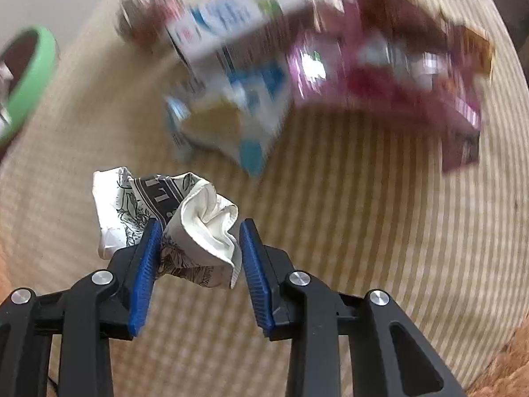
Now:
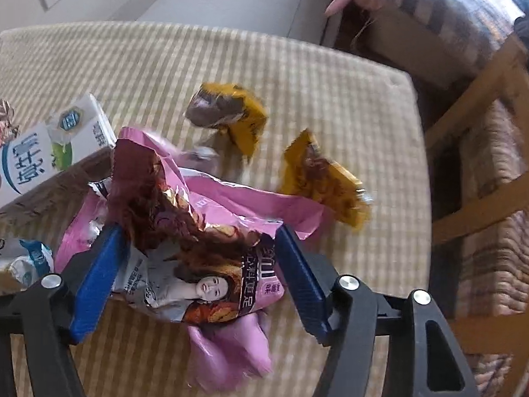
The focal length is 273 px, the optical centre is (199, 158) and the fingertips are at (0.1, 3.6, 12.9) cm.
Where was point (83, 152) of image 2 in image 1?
[291, 6]
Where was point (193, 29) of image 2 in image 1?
out of view
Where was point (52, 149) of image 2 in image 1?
[257, 4]
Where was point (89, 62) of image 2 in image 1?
out of view
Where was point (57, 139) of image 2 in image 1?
out of view
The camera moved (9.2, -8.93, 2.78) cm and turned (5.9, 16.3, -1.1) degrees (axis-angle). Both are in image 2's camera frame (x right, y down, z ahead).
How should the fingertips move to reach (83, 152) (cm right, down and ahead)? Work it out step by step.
In image 1: (291, 6)
Lens distortion: too large to triangulate
Estimated depth ≈ 16.4 cm
Right of the camera ≈ -7.4 cm
Down from the camera ≈ -0.4 cm
From the fingertips = (right, down, depth) - fingertips = (-7.4, -0.4, 16.4) - (0.1, 3.6, 12.9) = (-7.5, -4.0, 3.5) cm
If I closed now, would that point be between the fingertips? no
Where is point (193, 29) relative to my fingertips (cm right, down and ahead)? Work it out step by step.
In image 1: out of view, so can't triangulate
Estimated depth ≈ 26.6 cm
Right of the camera ≈ -0.6 cm
Down from the camera ≈ -13.8 cm
From the fingertips = (right, down, depth) - fingertips = (-0.6, -13.8, 26.6) - (0.1, 3.6, 12.9) = (-0.7, -17.4, 13.7) cm
If I closed now, would that point be between the fingertips? no
